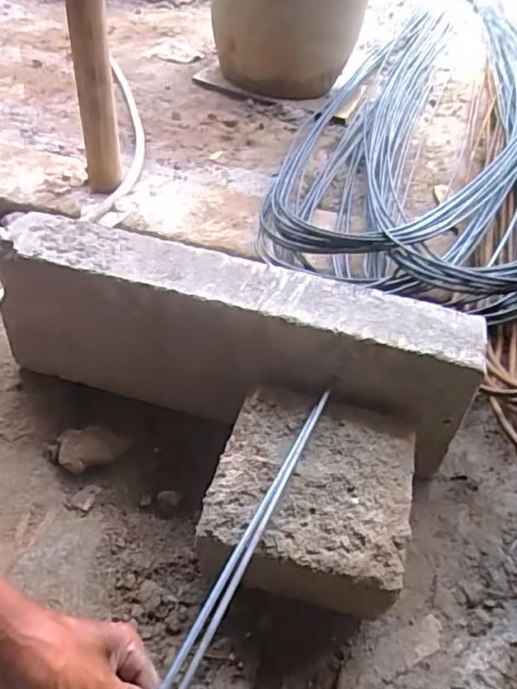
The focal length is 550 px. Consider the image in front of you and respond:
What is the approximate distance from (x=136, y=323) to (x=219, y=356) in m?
0.112

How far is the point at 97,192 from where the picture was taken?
3.657ft

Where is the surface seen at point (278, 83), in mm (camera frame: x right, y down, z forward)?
(61, -800, 1683)

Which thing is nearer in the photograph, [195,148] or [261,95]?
[195,148]

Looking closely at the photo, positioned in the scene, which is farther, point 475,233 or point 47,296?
point 475,233

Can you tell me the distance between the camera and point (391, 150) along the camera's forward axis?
146.9cm

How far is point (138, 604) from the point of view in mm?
572

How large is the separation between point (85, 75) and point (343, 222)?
0.553 meters

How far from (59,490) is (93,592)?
0.430ft

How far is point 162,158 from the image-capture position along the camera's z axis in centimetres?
134.4

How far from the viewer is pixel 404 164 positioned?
1427 mm

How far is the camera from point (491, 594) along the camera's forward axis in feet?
1.965

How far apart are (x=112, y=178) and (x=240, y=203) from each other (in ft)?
0.858

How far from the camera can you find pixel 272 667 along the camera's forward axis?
55.9 centimetres

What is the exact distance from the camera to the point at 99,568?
58.3 centimetres

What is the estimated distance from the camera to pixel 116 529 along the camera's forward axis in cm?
62.5

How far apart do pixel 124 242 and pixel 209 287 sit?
0.452 feet

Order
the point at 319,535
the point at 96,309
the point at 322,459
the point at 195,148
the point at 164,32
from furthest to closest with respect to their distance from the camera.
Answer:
the point at 164,32 > the point at 195,148 > the point at 96,309 > the point at 322,459 > the point at 319,535

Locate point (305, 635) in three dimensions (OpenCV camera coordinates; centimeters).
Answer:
(4.9, 30.4, 56.7)

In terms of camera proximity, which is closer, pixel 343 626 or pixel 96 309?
pixel 343 626

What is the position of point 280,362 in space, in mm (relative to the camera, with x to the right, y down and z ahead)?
(26, 21, 638)

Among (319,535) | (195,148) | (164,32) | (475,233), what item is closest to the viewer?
(319,535)

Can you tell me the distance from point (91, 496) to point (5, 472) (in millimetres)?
107
